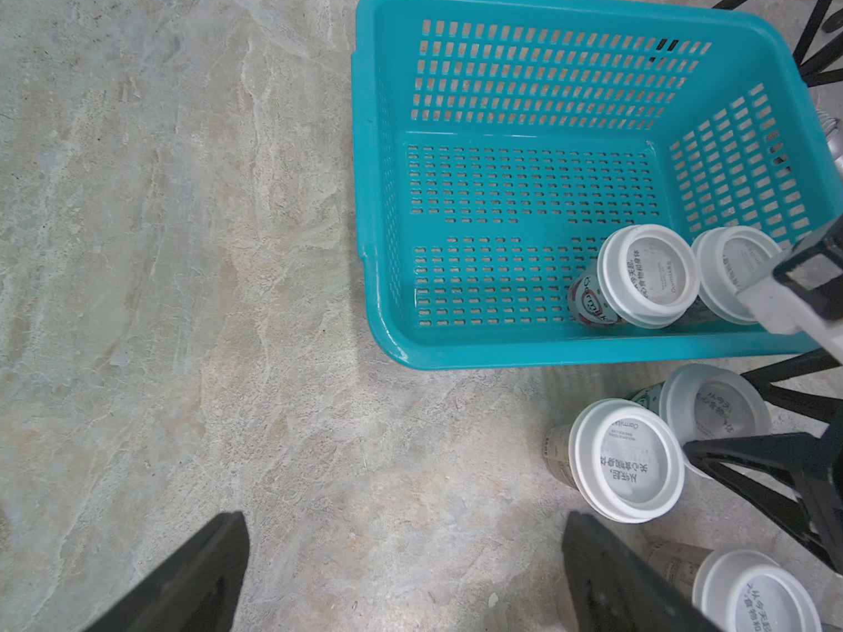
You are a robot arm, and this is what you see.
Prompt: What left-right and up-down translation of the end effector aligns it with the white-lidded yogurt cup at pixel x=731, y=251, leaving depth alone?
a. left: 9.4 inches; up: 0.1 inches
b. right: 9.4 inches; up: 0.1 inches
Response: b

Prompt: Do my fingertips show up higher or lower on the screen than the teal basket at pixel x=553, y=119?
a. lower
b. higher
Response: a

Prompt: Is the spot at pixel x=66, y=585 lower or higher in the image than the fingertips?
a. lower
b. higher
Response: a

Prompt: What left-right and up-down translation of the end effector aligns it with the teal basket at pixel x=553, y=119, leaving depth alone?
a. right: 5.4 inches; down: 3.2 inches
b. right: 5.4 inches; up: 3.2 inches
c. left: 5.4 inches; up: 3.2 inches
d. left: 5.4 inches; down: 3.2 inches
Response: b

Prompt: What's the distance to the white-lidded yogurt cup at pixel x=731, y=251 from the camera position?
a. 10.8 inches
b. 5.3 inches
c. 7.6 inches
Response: a

